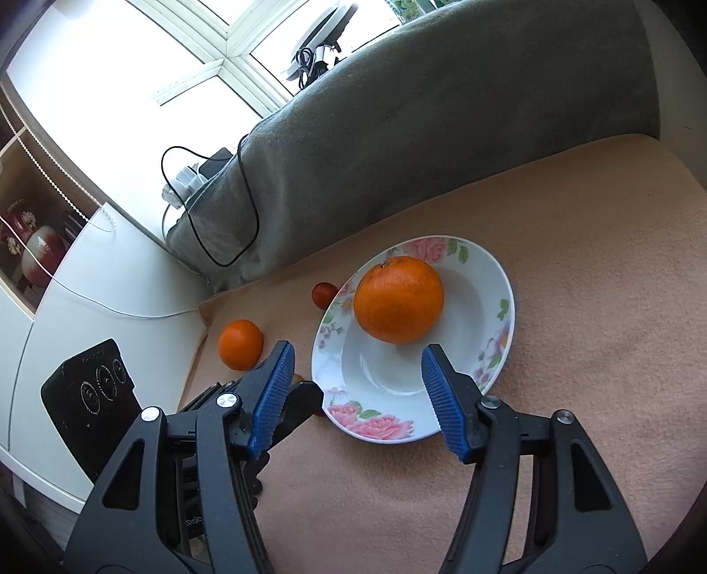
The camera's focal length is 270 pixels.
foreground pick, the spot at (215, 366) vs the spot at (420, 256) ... the spot at (420, 256)
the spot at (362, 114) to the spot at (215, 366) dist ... 46 cm
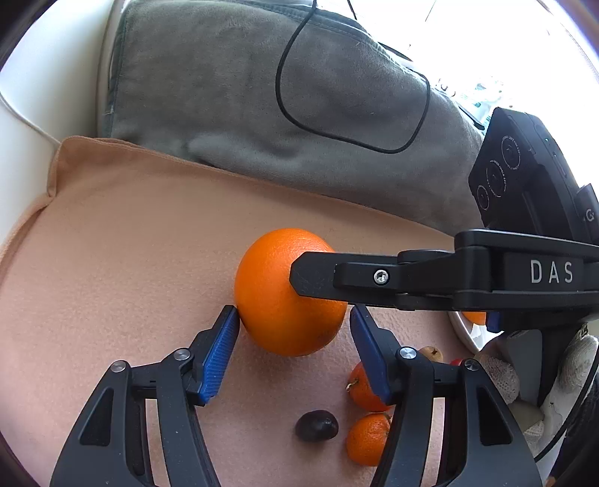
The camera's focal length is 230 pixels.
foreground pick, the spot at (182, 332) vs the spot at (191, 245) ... the spot at (182, 332)
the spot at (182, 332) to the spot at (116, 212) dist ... 12 cm
